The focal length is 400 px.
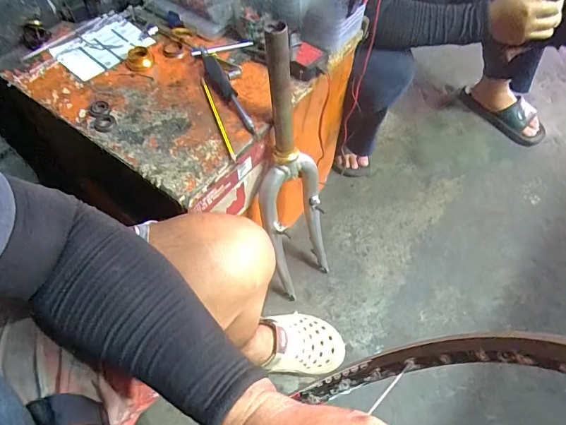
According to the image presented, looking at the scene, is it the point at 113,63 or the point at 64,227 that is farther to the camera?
the point at 113,63

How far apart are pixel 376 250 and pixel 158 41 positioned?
68.6 cm

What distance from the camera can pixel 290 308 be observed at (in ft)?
3.10

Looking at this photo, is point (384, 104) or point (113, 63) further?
point (384, 104)

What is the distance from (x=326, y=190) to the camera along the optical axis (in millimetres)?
1090

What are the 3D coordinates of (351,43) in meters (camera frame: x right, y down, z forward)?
(0.118, -0.294, 0.692)

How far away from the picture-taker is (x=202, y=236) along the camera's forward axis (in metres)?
0.40

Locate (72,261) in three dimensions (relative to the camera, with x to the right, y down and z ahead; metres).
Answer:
(-0.170, 0.040, 0.322)

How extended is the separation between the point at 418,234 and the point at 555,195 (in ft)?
1.42

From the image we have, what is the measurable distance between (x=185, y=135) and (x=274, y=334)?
458 millimetres

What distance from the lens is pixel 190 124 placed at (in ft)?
1.95

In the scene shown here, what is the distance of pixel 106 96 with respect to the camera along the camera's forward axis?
612 millimetres

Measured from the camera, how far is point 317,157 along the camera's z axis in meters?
0.80

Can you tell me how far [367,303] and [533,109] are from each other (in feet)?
2.68

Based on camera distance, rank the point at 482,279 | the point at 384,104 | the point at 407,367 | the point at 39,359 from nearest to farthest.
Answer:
the point at 39,359 → the point at 407,367 → the point at 384,104 → the point at 482,279

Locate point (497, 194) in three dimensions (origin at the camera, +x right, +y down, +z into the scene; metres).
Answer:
(0.584, -0.049, 1.082)

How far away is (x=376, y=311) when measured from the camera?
930mm

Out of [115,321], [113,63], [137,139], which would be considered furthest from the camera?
[113,63]

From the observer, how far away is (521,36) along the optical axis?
67.0 cm

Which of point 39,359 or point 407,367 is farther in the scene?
point 407,367

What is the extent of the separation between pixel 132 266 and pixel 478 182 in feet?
3.37

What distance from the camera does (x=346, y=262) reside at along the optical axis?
100.5 centimetres

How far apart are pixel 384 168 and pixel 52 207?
95.4cm
